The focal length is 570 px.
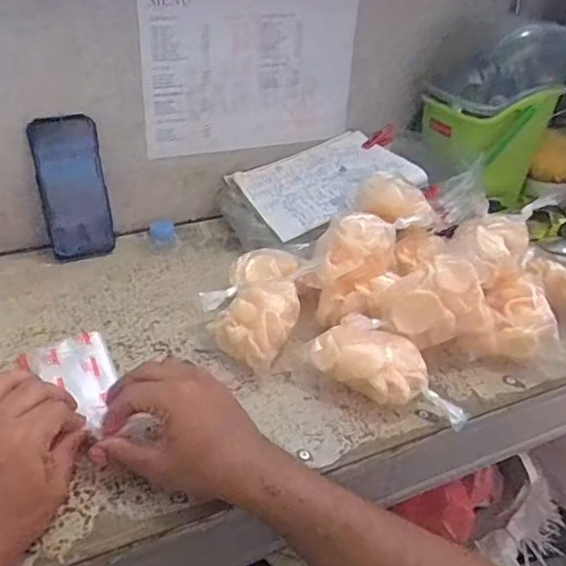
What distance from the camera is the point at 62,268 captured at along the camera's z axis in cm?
65.3

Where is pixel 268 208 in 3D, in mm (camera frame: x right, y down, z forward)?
(-19, -92, 706)

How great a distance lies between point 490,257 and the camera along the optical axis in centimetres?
56.3

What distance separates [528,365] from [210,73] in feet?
1.585

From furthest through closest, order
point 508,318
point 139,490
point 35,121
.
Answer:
point 35,121 > point 508,318 > point 139,490

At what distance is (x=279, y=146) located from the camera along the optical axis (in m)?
0.785

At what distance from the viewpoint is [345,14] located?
0.733 metres

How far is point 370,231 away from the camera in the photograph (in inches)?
22.16

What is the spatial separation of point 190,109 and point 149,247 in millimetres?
179

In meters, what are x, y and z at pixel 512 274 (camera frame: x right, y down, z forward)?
(0.219, -0.008, 0.565)

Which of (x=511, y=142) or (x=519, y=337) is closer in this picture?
(x=519, y=337)

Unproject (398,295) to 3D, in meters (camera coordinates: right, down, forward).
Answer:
(0.103, 0.011, 0.523)

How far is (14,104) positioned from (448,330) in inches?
20.31

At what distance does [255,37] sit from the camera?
70.5 cm

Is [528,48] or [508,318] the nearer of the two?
[508,318]

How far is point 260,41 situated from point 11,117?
31.5cm

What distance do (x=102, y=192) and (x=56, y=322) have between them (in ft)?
0.588

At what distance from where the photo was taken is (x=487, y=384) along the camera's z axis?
0.537m

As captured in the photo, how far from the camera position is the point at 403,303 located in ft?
1.715

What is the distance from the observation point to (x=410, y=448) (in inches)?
18.73

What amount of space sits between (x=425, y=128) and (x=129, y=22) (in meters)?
0.416

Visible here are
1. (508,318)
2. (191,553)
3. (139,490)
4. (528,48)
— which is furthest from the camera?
(528,48)

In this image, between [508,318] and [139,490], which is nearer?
[139,490]
